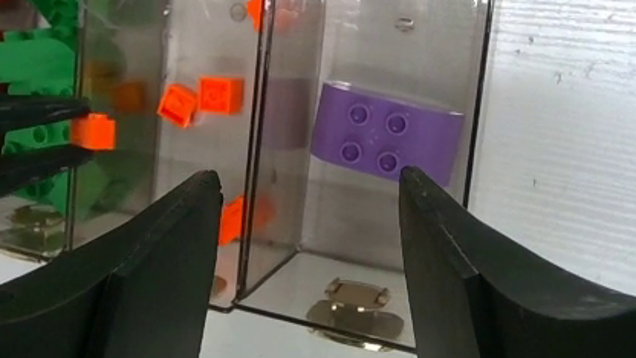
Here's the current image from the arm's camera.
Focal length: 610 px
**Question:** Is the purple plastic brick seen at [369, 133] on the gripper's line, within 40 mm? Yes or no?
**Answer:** no

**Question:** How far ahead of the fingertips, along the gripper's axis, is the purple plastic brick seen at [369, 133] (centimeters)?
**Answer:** 6.7 cm

